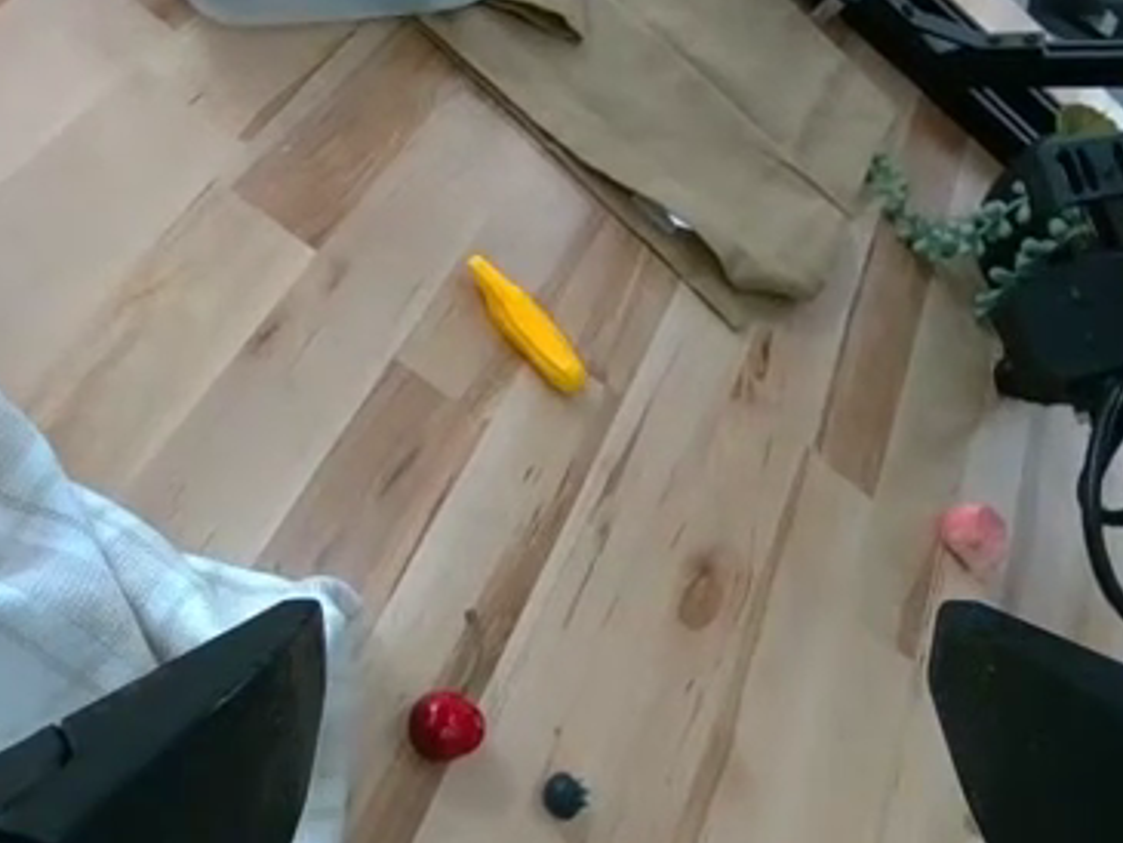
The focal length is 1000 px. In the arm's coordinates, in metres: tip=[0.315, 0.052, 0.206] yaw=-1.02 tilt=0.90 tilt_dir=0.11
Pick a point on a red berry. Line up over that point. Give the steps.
Red berry: pixel (447, 721)
Going straight down, the gripper lands at: (230, 834)
Offset right in the image ≈ 0.057 m
Offset up in the image ≈ 0.034 m
Image right, in the arm's axes = (cos(yaw), sin(yaw)) = (cos(-1.02), sin(-1.02)) = (0.523, -0.852)
Image up, in the arm's axes = (-sin(yaw), cos(yaw)) = (0.852, 0.523)
Move = offset right × image right + offset up × image up = 0.057 × (0.523, -0.852) + 0.034 × (0.852, 0.523) = (0.059, -0.031) m
Goal = tip + move = (0.315, 0.052) + (0.059, -0.031) = (0.374, 0.021) m
Distance to move = √(0.059² + (-0.031)²) = 0.067 m
Lined up to begin with (within 0.02 m)? 0.067 ≥ 0.02, so no
